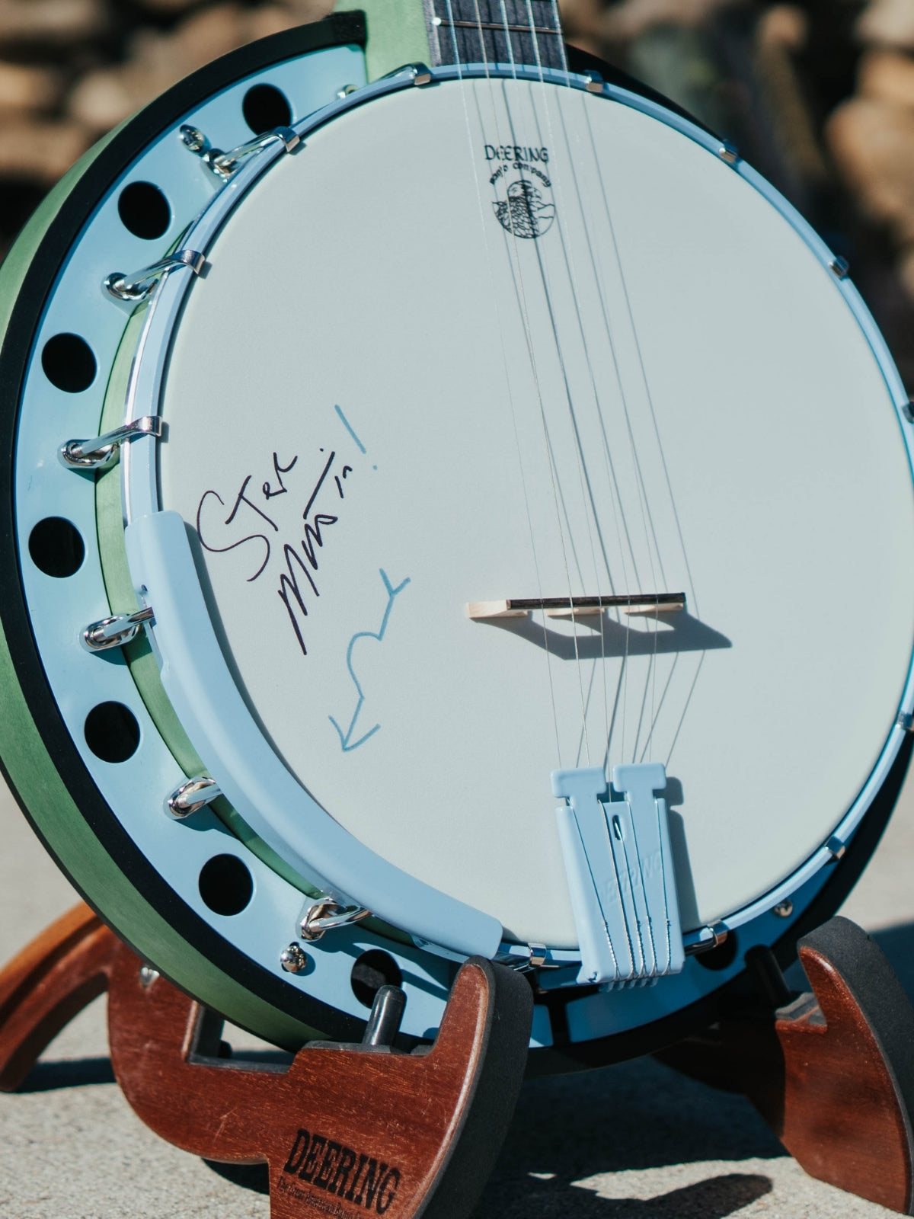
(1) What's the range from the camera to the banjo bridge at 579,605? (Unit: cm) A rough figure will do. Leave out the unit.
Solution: 65
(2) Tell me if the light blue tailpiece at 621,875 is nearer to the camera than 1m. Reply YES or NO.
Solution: YES
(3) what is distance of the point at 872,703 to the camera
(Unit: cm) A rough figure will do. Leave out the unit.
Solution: 70
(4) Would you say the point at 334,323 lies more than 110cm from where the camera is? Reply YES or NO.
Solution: NO
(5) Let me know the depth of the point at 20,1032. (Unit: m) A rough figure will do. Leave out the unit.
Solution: 0.81
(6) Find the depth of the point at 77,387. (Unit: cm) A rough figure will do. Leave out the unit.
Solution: 65
